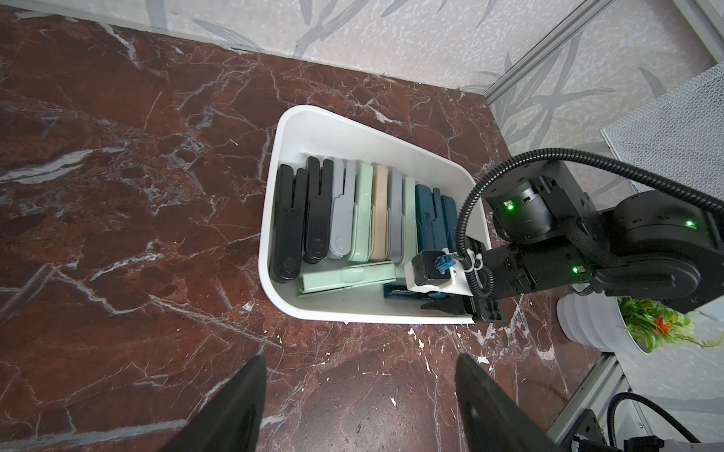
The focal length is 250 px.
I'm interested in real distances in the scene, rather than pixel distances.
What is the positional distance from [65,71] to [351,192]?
0.341m

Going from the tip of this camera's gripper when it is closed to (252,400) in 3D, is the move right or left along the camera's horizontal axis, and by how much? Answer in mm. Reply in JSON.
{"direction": "left", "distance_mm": 35}

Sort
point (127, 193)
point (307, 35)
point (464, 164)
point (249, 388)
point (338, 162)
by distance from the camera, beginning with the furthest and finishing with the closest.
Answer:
point (464, 164) > point (307, 35) > point (338, 162) > point (127, 193) > point (249, 388)

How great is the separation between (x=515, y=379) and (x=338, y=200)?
42.9 centimetres

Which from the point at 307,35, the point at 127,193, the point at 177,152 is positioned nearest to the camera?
the point at 127,193

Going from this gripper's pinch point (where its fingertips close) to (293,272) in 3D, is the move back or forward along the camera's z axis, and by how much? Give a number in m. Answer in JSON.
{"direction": "forward", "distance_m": 0.198}

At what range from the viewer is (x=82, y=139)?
0.864 feet

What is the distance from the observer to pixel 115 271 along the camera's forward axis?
0.792 ft

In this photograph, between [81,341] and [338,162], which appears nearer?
[81,341]

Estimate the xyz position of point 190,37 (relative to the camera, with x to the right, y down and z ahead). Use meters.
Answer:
(-0.248, -0.255, 0.368)

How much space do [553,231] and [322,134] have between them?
0.296 m

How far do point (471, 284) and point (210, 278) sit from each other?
286 mm

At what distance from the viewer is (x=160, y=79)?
0.321 meters

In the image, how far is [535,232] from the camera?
9.57 inches

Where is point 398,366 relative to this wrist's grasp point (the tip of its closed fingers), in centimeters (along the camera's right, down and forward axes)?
(5.2, 13.3, 25.4)

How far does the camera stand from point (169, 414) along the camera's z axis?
22.6 centimetres

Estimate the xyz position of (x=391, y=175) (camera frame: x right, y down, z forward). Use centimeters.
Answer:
(5.0, -7.5, 41.2)

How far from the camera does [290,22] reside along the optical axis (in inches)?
16.36

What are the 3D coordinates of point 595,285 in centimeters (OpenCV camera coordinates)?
(22.0, 5.3, 23.7)

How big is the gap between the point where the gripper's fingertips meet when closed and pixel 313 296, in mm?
208

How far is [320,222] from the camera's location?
12.98 inches

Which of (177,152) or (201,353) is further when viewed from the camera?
(177,152)

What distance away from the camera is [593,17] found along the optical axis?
58.5 centimetres

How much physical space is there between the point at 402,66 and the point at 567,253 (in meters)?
0.506

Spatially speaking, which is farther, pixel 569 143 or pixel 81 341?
pixel 569 143

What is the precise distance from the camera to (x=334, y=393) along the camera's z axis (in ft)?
0.988

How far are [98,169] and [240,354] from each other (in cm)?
23.2
